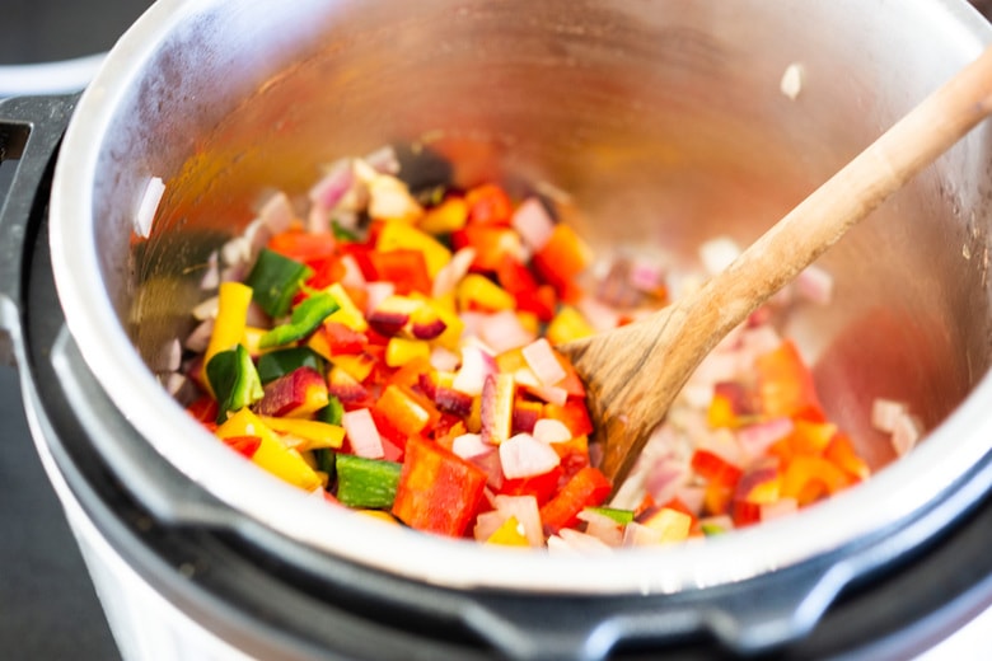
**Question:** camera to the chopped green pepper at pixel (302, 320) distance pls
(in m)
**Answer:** About 0.395 m

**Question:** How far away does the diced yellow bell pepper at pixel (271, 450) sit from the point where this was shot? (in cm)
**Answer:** About 35.0 cm

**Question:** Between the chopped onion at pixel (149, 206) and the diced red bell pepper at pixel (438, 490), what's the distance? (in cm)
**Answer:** About 9.5 cm

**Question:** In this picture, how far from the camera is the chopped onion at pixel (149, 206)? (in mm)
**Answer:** About 350 mm

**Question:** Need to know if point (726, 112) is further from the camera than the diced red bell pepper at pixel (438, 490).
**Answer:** Yes

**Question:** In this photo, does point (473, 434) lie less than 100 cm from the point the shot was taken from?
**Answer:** Yes

